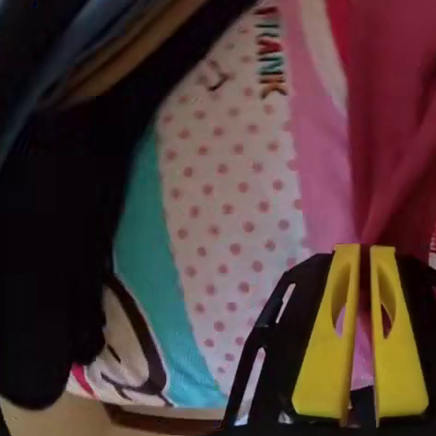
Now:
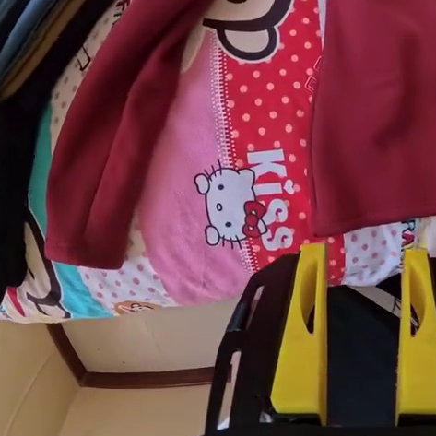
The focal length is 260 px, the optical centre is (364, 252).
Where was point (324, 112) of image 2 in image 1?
out of view
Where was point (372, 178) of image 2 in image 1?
out of view
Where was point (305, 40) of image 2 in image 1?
out of view
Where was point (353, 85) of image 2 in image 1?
out of view
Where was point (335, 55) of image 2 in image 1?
out of view
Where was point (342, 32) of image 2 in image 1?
out of view
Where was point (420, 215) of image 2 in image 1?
out of view
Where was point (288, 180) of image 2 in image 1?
out of view
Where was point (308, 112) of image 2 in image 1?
out of view
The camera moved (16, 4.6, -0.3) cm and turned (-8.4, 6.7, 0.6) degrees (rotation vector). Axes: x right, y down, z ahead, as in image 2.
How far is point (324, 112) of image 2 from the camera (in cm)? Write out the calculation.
Same point in image 1: out of view, so can't triangulate
Depth ≈ 22.3 cm
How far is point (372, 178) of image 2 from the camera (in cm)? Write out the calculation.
Same point in image 1: out of view, so can't triangulate
Depth ≈ 26.0 cm
